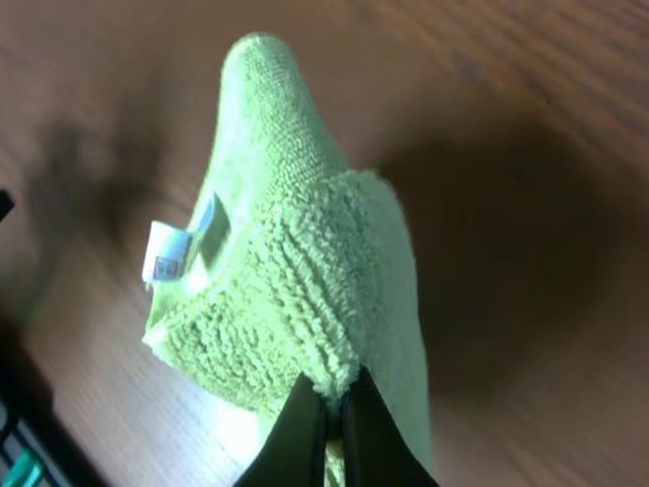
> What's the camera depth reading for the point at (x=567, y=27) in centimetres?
26.2
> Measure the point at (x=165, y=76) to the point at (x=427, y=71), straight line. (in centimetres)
20.8
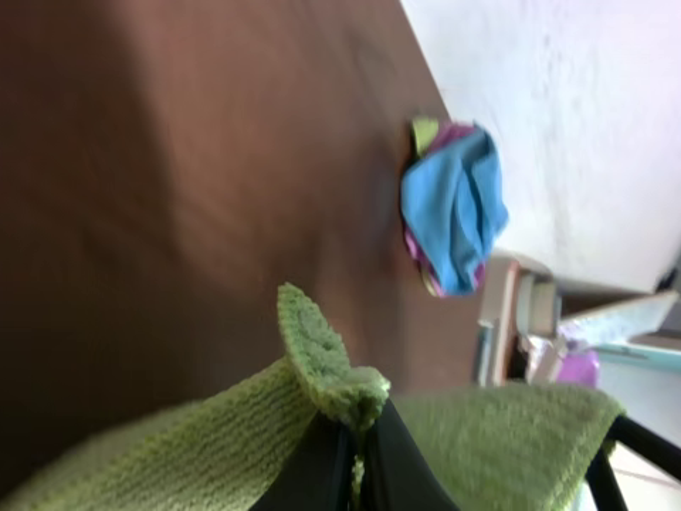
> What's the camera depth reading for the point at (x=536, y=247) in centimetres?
114.8
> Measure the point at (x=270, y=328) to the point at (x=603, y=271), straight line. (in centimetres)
118.7
